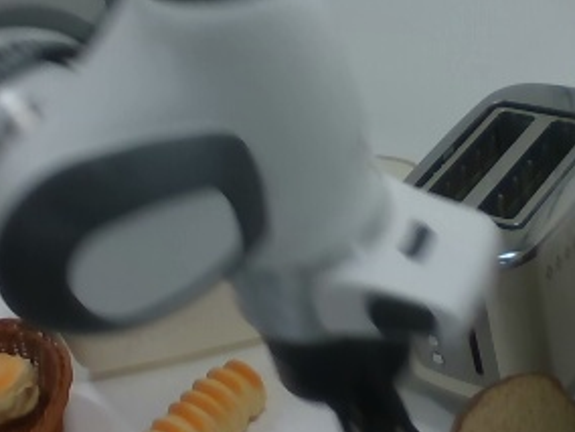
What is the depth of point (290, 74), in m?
0.485
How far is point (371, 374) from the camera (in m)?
0.594
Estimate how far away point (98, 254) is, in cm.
46.8
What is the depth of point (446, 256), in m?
0.550
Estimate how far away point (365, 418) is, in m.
0.609
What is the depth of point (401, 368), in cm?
60.7
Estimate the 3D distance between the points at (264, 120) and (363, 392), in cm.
17.4
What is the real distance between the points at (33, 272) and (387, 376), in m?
0.203
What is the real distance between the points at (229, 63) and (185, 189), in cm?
5.1
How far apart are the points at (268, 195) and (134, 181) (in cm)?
6.4
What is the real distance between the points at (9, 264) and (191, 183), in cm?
7.6
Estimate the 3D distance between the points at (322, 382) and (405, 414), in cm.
6.5
